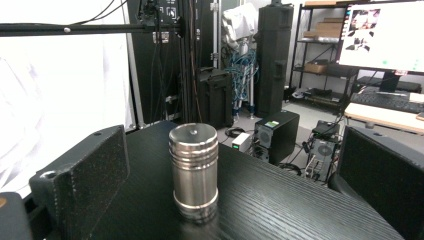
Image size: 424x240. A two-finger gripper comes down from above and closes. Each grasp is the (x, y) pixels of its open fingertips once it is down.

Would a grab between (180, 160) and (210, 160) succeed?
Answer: No

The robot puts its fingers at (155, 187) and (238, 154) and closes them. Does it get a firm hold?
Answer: Yes

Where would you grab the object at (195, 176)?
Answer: [[159, 165], [228, 161]]

